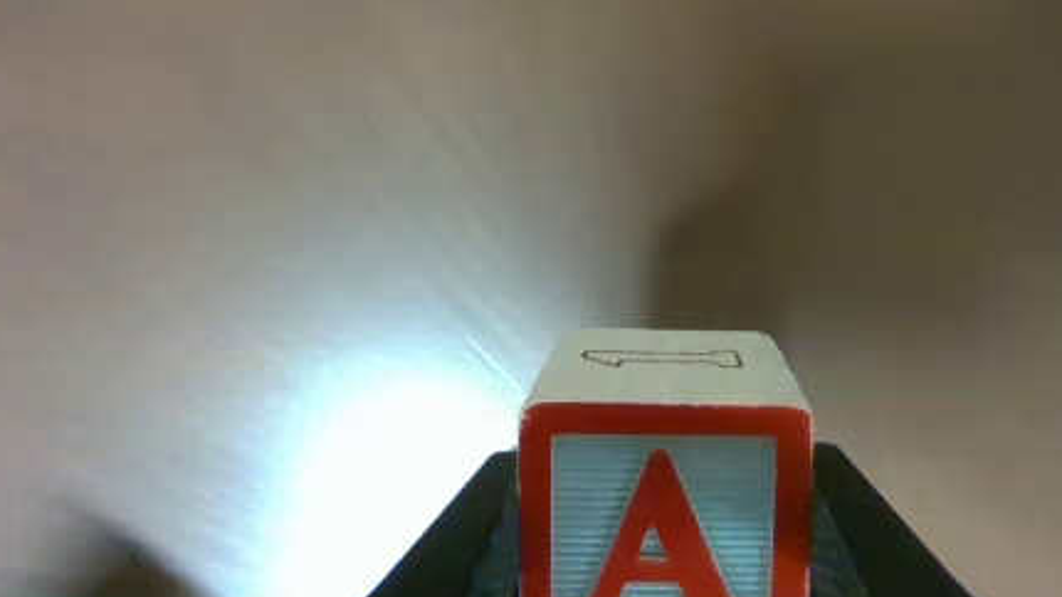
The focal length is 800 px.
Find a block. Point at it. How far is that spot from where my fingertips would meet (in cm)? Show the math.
Where the fingertips would meet: at (650, 512), depth: about 9.5 cm
Block: at (668, 420), depth: about 7.7 cm
Ahead = object depth - fingertip depth = 7.7 - 9.5 = -1.8 cm
Right of the fingertips: about 0.2 cm
Down from the fingertips: about -1.5 cm
Straight-line distance = sqrt(ahead^2 + right^2 + down^2) = sqrt((-1.8)^2 + 0.2^2 + (-1.5)^2) = 2.4 cm
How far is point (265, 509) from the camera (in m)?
0.141
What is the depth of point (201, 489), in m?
0.141
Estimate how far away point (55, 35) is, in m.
0.138
